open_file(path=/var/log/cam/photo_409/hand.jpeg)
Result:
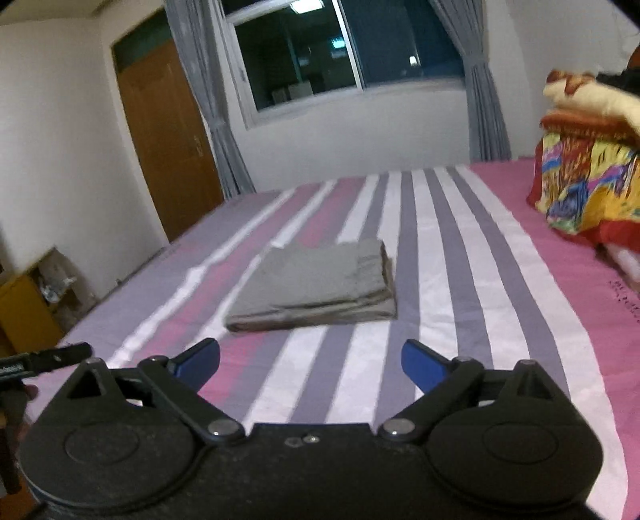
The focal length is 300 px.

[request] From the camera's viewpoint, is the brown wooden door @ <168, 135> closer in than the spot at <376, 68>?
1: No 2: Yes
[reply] 1
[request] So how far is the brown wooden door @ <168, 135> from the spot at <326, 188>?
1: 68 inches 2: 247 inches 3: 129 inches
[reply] 1
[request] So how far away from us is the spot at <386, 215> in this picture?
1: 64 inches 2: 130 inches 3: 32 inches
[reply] 3
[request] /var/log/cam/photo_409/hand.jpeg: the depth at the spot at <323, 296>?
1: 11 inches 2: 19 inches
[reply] 2
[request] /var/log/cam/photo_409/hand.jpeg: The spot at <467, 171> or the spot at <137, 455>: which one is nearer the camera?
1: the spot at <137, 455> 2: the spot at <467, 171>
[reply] 1
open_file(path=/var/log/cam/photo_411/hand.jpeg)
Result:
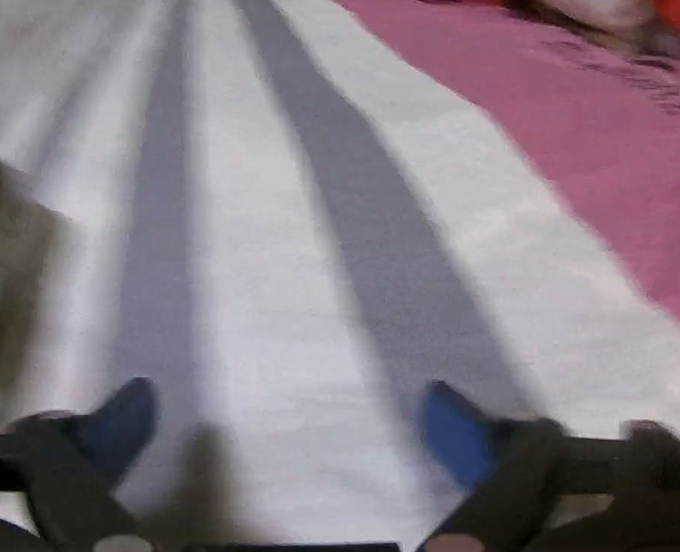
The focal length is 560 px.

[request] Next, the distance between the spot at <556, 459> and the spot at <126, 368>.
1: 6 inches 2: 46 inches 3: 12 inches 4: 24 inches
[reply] 1
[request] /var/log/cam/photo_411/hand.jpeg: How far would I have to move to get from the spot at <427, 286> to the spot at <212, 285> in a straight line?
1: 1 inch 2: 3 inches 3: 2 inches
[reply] 2
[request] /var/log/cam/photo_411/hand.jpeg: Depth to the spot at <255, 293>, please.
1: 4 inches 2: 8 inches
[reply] 2
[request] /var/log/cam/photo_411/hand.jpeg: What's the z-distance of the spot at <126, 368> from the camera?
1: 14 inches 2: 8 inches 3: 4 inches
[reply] 2
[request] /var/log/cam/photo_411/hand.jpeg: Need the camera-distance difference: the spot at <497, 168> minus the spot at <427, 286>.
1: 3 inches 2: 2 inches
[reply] 2
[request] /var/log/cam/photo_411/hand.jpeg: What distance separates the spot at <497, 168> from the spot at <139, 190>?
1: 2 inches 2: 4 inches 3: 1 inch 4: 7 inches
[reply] 4
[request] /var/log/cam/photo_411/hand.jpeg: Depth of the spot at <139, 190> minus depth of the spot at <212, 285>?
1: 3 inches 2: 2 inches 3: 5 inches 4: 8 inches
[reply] 1
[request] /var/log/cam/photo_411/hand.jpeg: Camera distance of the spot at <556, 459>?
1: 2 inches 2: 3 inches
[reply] 2
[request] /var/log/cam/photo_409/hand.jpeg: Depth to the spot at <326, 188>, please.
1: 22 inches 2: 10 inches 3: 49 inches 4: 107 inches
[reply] 3
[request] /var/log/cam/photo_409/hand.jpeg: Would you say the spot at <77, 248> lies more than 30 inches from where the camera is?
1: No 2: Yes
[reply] 2
